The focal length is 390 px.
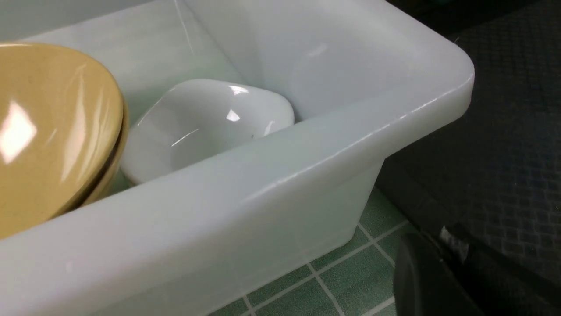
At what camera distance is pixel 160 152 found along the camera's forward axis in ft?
1.054

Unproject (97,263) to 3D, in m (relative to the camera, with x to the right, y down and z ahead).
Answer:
(-0.056, 0.031, 0.122)

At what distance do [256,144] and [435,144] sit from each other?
0.259 m

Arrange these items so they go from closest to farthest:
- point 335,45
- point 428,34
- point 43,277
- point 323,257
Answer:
point 43,277 → point 428,34 → point 335,45 → point 323,257

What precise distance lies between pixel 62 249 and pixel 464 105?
0.168 meters

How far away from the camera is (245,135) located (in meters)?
0.336

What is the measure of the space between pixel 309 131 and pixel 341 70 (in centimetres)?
10.6

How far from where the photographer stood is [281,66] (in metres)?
0.327

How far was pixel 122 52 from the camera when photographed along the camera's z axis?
48.6 centimetres

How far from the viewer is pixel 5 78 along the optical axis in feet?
1.046

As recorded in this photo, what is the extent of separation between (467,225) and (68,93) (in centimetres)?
32.3

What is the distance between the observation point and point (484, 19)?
50.1cm

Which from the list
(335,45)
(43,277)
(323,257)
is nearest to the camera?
(43,277)

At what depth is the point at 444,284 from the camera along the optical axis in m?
0.093

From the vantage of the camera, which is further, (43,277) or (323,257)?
(323,257)

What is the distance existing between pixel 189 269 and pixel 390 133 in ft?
0.298

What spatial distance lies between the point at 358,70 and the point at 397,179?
0.391 ft

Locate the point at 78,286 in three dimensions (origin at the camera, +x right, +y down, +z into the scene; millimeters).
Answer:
(-61, 37, 119)

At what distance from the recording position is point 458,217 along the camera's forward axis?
1.000ft

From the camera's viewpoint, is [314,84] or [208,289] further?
[314,84]

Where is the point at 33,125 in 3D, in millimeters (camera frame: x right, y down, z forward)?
(-201, -30, 322)

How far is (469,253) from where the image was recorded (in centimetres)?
10.2

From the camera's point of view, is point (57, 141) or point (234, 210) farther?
point (57, 141)
